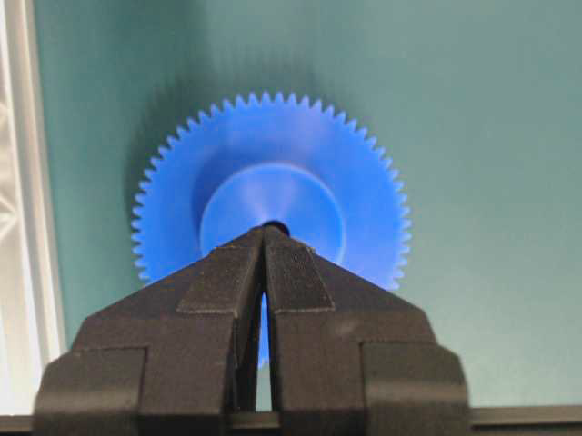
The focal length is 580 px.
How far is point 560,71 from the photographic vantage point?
0.735ft

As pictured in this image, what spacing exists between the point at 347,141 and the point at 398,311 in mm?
119

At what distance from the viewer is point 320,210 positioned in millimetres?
203

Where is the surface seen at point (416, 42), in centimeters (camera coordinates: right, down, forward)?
(5.2, -6.6, 22.1)

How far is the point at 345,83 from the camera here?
22.2 cm

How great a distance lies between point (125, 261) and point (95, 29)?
0.290 feet

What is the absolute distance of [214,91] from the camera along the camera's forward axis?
0.22 m

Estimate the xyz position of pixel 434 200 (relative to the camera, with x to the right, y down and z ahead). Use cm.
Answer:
(6.0, -0.5, 22.8)

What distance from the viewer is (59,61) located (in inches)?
8.51

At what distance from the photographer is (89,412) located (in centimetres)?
7.4

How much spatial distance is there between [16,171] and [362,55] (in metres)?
0.13

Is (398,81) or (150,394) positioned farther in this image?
(398,81)

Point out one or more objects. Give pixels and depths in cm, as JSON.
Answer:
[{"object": "rail", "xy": [19, 182], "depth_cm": 19.8}, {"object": "small gear", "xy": [270, 182], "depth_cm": 20.1}]

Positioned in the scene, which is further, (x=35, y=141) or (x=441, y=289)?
(x=441, y=289)

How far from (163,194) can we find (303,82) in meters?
0.07

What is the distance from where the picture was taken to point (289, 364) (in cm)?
9.0

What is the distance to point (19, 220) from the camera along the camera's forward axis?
0.20m

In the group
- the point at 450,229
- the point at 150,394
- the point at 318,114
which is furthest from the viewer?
the point at 450,229
